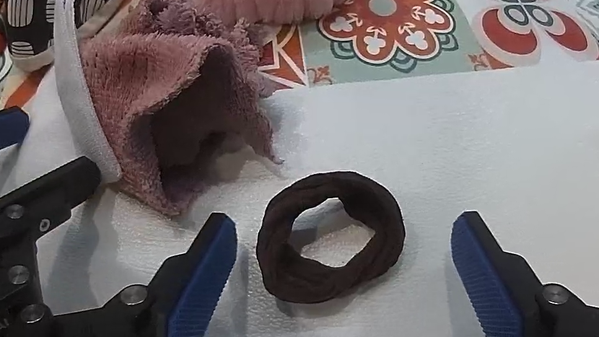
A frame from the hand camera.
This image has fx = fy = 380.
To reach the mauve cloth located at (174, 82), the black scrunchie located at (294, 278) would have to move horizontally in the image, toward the left.
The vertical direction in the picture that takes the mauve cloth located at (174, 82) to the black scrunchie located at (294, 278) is down.
